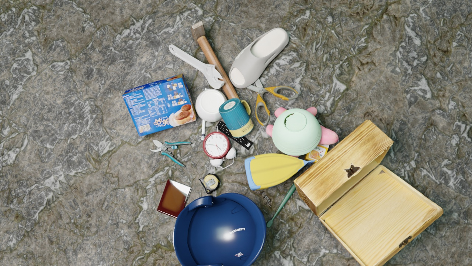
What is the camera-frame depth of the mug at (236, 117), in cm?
112.3
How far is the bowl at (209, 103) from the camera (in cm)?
115.4
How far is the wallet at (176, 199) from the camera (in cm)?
115.0
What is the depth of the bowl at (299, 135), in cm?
101.0
